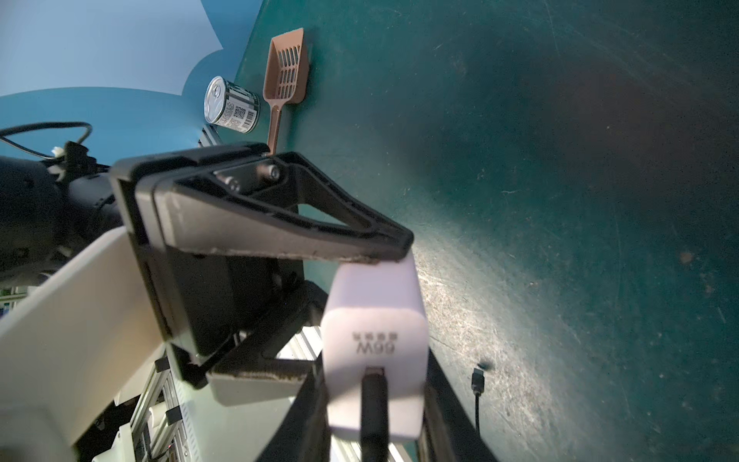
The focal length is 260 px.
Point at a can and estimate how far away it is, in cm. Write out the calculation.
Position in the image: (232, 104)
Opposite edges: (205, 97), (258, 112)
Span in the image = √((258 - 205)² + (112 - 97)²) = 55 px
Real span ≈ 9.7 cm
Distance = focal length · real span / span in the image = 260 · 9.7 / 55 = 45.9 cm
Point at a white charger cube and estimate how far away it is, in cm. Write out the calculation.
Position in the image: (373, 323)
Opposite edges: (322, 351), (428, 345)
Span in the image = √((428 - 322)² + (351 - 345)²) = 106 px
Real span ≈ 2.9 cm
Distance = focal length · real span / span in the image = 260 · 2.9 / 106 = 7.1 cm
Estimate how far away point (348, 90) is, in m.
0.349
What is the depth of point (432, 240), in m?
0.270
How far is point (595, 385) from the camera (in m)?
0.190
